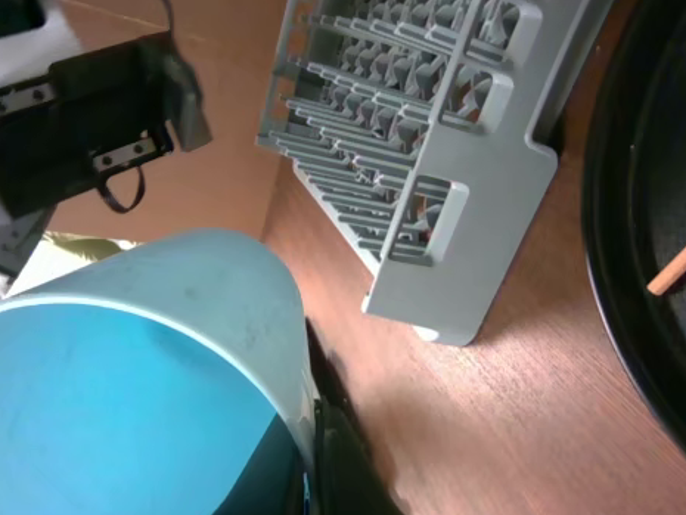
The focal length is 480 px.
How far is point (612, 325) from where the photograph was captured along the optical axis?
0.890 ft

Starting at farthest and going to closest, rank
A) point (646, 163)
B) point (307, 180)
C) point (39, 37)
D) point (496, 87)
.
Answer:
point (307, 180) → point (496, 87) → point (646, 163) → point (39, 37)

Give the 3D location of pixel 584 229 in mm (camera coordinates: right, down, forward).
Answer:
(141, -16, 291)

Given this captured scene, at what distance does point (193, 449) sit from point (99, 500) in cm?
2.7

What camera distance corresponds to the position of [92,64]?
0.260 metres

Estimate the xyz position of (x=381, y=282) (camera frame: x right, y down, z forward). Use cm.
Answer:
(2.6, 1.8, 34.3)

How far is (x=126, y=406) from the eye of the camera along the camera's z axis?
0.421 feet

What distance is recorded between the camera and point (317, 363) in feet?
2.207

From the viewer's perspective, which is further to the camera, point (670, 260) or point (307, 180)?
point (307, 180)

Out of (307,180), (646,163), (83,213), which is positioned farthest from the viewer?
(83,213)

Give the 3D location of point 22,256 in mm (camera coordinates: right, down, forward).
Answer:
(-242, -1, 344)

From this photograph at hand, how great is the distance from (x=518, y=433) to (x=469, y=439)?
5.2 centimetres

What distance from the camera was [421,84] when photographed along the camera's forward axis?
1.551 ft

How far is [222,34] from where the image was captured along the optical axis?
0.830 metres

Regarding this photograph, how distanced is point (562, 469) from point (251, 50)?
2.655ft

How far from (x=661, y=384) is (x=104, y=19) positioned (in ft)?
2.895

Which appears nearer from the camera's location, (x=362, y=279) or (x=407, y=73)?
(x=407, y=73)

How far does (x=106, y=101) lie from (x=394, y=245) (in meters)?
0.207

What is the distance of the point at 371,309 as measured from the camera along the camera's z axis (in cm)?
35.1

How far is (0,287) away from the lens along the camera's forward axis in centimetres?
35.0

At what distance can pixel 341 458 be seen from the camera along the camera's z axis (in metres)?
0.070

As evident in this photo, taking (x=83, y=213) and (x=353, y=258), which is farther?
(x=83, y=213)
